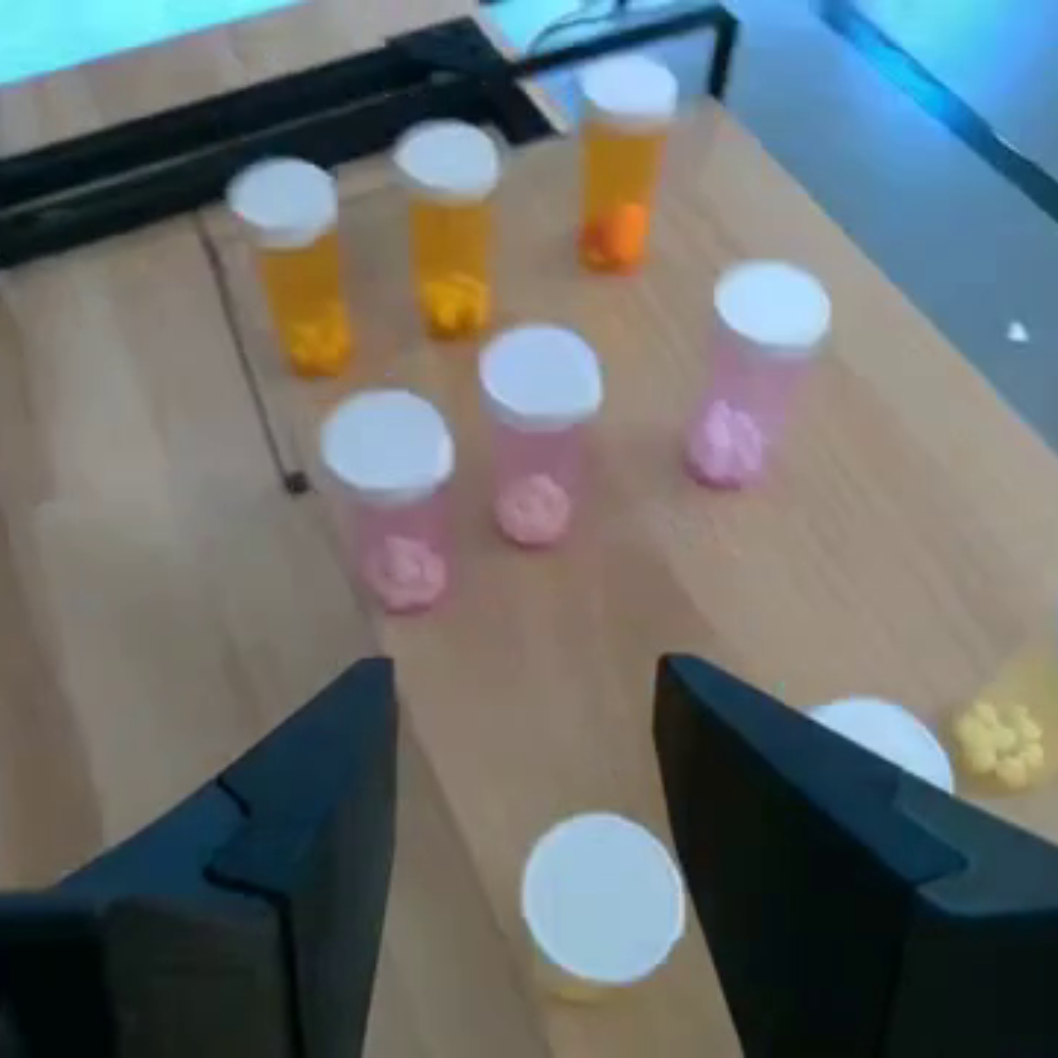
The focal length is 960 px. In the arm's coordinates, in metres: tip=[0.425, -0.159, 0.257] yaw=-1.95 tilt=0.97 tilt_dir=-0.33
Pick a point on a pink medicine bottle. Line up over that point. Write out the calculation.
Pink medicine bottle: at (383, 430)
Spot straight below the gripper: (537, 847)
Offset right in the picture ≈ -0.028 m
Offset up in the picture ≈ 0.088 m
Picture right, in the arm's axes = (cos(yaw), sin(yaw)) = (cos(-1.95), sin(-1.95)) = (-0.370, -0.929)
Picture up, in the arm's axes = (-sin(yaw), cos(yaw)) = (0.929, -0.370)
Move = offset right × picture right + offset up × picture up = -0.028 × (-0.370, -0.929) + 0.088 × (0.929, -0.370) = (0.092, -0.007) m
Goal = tip + move = (0.425, -0.159) + (0.092, -0.007) = (0.517, -0.166) m
Distance to move = √(0.092² + (-0.007)²) = 0.092 m
Already lined up (within 0.02 m)? 0.092 ≥ 0.02, so no
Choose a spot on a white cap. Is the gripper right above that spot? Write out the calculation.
White cap: at (603, 897)
Spot straight below the gripper: (537, 847)
Offset right in the picture ≈ 0.011 m
Offset up in the picture ≈ -0.008 m
Picture right, in the arm's axes = (cos(yaw), sin(yaw)) = (cos(-1.95), sin(-1.95)) = (-0.370, -0.929)
Picture up, in the arm's axes = (-sin(yaw), cos(yaw)) = (0.929, -0.370)
Move = offset right × picture right + offset up × picture up = 0.011 × (-0.370, -0.929) + (-0.008) × (0.929, -0.370) = (-0.012, -0.007) m
Goal = tip + move = (0.425, -0.159) + (-0.012, -0.007) = (0.413, -0.166) m
Distance to move = √((-0.012)² + (-0.007)²) = 0.014 m
Lined up (within 0.02 m)? 0.014 < 0.02, so yes
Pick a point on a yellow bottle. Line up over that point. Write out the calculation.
Yellow bottle: at (286, 207)
Spot straight below the gripper: (537, 847)
Offset right in the picture ≈ -0.057 m
Offset up in the picture ≈ 0.162 m
Picture right, in the arm's axes = (cos(yaw), sin(yaw)) = (cos(-1.95), sin(-1.95)) = (-0.370, -0.929)
Picture up, in the arm's axes = (-sin(yaw), cos(yaw)) = (0.929, -0.370)
Move = offset right × picture right + offset up × picture up = -0.057 × (-0.370, -0.929) + 0.162 × (0.929, -0.370) = (0.172, -0.007) m
Goal = tip + move = (0.425, -0.159) + (0.172, -0.007) = (0.597, -0.166) m
Distance to move = √(0.172² + (-0.007)²) = 0.172 m
Already lined up (within 0.02 m)? 0.172 ≥ 0.02, so no
